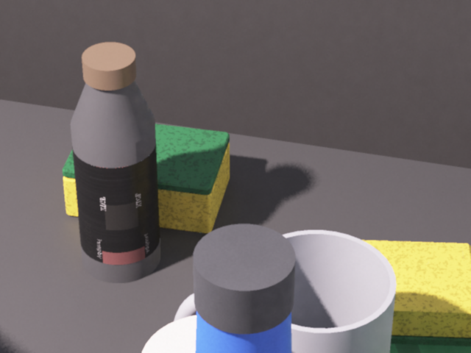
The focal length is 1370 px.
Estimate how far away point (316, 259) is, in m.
0.74
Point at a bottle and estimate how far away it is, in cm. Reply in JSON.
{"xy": [115, 168], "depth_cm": 78.8}
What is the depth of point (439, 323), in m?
0.79
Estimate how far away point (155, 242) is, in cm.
84.1
